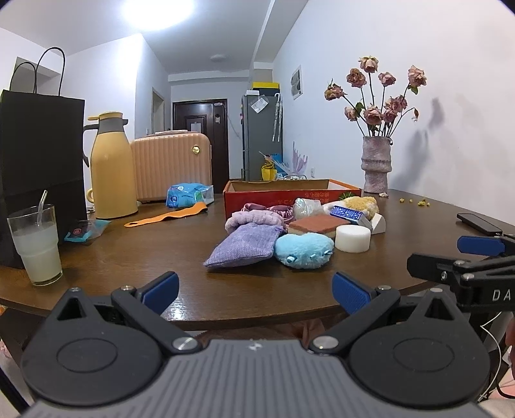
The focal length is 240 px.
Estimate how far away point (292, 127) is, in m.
2.854
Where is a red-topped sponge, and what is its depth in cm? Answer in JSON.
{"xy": [315, 223], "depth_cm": 42.1}
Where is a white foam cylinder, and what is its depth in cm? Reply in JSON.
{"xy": [352, 238], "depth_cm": 36.2}
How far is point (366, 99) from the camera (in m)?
1.235
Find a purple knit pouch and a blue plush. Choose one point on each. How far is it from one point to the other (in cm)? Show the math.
Purple knit pouch: at (244, 246), depth ~ 31.5 cm
Blue plush: at (304, 249), depth ~ 31.1 cm
Offset in the image plane ~ 7.9 cm
Depth offset = 31.5 - 31.1 = 0.4 cm
Distance = sqrt(offset in the image plane**2 + depth offset**2) = sqrt(7.9**2 + 0.4**2) = 7.9 cm
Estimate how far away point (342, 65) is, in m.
1.413
